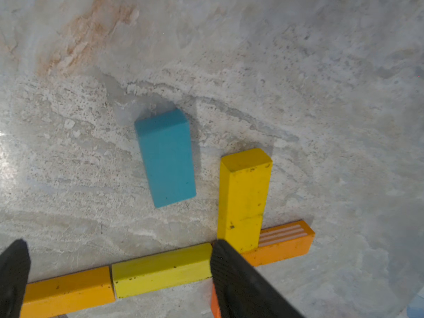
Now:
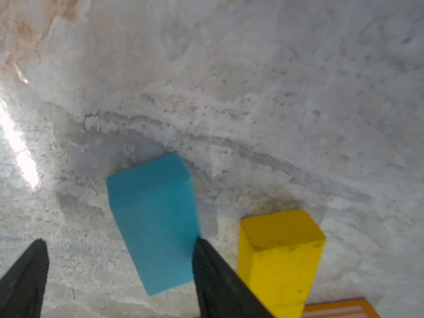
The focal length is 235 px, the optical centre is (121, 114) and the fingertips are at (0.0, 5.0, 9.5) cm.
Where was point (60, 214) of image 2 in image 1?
[101, 158]
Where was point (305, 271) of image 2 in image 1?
[261, 187]
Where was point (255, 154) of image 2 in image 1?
[229, 109]
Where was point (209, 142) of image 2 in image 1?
[202, 101]
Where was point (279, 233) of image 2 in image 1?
[245, 161]
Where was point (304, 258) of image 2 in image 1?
[260, 177]
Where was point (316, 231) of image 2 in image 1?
[267, 158]
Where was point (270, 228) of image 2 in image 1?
[239, 159]
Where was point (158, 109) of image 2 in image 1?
[172, 79]
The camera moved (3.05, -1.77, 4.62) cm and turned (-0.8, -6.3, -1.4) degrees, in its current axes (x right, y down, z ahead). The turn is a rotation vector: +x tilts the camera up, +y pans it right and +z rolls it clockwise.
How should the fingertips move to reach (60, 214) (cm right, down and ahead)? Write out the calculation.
In image 1: (101, 158)
Lens distortion: small
Corrected for the turn = (101, 158) rotated by (0.8, 6.3, 1.4) degrees = (126, 154)
Parallax in x = 126 - 60 = 66 px
Pixels from centre = 126 - 121 = 5 px
Depth = (focal length * move right - pixels from centre * move ahead) / parallax = (235 * 3.05 - 5 * 4.62) / 66 = (716.75 - 23.1) / 66 = 693.65 / 66 = 10.5 cm
Right of the camera: about -2.8 cm
Down from the camera: about 4.2 cm
Offset = (right, down, depth) - fingertips = (-2.8, 4.2, 10.5) - (0.0, 5.0, 9.5) = (-2.8, -0.8, 1.0) cm
Between the fingers? maybe
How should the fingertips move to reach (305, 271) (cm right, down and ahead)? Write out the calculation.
In image 1: (261, 187)
Lens distortion: small
Corrected for the turn = (261, 187) rotated by (0.8, 6.3, 1.4) degrees = (296, 193)
Parallax in y = 193 - 271 = -78 px
Pixels from centre = 193 - 114 = 79 px
Depth = (focal length * move down - pixels from centre * move ahead) / parallax = (235 * (-1.77) - 79 * 4.62) / (-78) = (-415.95 - 364.98) / (-78) = -780.93 / (-78) = 10.0 cm
Right of the camera: about 7.8 cm
Down from the camera: about 6.3 cm
Offset = (right, down, depth) - fingertips = (7.8, 6.3, 10.0) - (0.0, 5.0, 9.5) = (7.8, 1.3, 0.5) cm
Between the fingers? no
